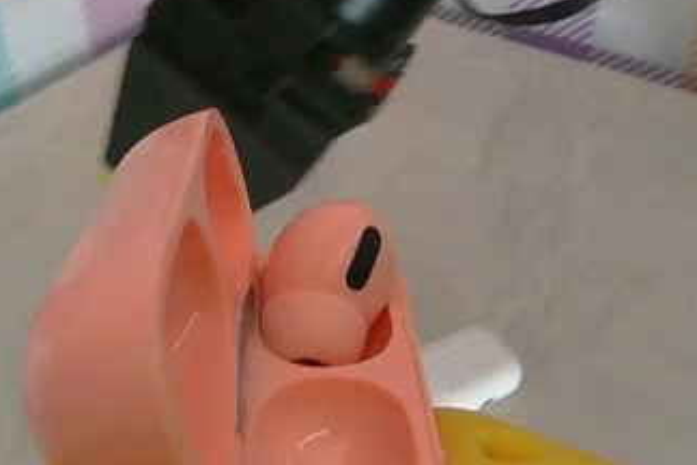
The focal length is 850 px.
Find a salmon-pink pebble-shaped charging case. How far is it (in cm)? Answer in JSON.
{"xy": [181, 420], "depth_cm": 6.1}
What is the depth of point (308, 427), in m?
0.082
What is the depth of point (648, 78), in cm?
78.9
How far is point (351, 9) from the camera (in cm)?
24.0
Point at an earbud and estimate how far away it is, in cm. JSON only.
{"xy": [330, 268], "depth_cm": 9.5}
